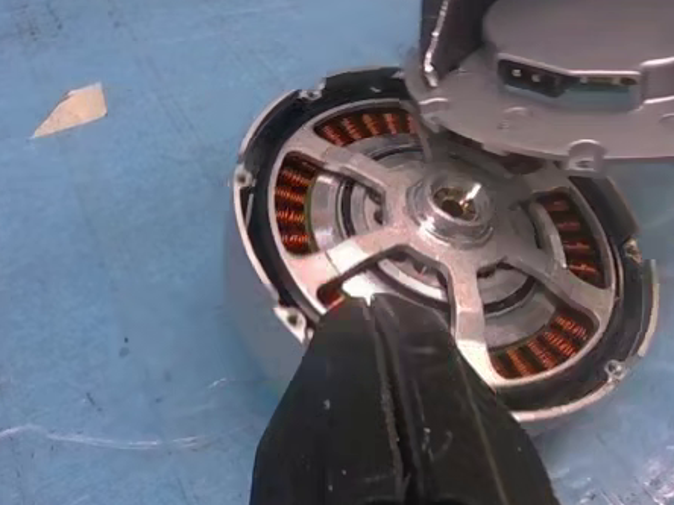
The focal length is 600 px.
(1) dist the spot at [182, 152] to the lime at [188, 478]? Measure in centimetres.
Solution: Can't see any lime
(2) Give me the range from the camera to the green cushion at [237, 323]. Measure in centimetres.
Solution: No green cushion visible
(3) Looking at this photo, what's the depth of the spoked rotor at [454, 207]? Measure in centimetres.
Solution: 14.0
